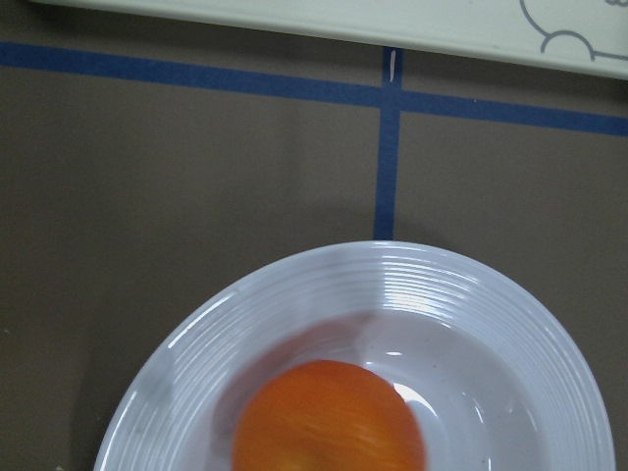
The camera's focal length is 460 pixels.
The depth of the spot at (373,59) is 0.22 m.
The camera sees the spot at (209,139) at a depth of 0.20 m.
A straight line from the spot at (131,232) to the spot at (437,73) would be 0.16 m long.
The depth of the spot at (437,73) is 0.22 m.
The camera depth at the spot at (95,166) is 0.19 m.
In camera coordinates, the spot at (131,232) has a depth of 0.20 m.
The real-world distance between the spot at (373,59) and the spot at (209,139) is approximately 0.09 m.
